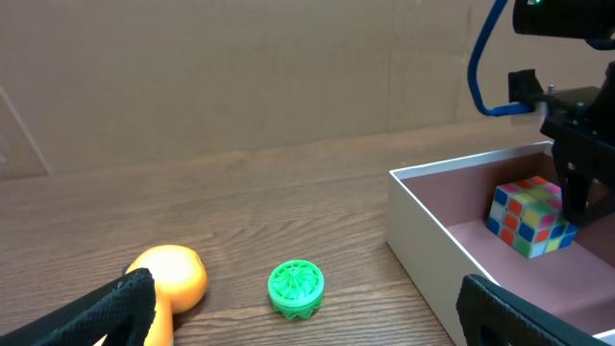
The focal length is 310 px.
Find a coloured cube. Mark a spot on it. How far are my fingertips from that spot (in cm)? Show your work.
Where the fingertips would meet: pixel (306, 284), depth ≈ 9.5 cm
Coloured cube: pixel (526, 221), depth ≈ 30.4 cm
Ahead = object depth - fingertip depth = 30.4 - 9.5 = 20.9 cm
Right of the fingertips ≈ 21.4 cm
Down from the fingertips ≈ 1.3 cm
Straight-line distance = √(ahead² + right² + down²) = √(20.9² + 21.4² + 1.3²) = 29.9 cm
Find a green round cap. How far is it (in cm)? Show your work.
Pixel: (295, 279)
Edges: (295, 259), (295, 316)
Size in the image = 316 - 259 = 57 px
Physical size ≈ 5.2 cm
Distance = focal length × physical size / size in the image = 310 × 5.2 / 57 = 28.3 cm
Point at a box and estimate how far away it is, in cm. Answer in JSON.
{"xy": [445, 245], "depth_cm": 23.3}
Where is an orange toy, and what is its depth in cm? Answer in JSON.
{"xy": [171, 260], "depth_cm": 27.1}
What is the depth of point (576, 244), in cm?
32.3
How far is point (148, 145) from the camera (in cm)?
56.9
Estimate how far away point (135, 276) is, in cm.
8.6
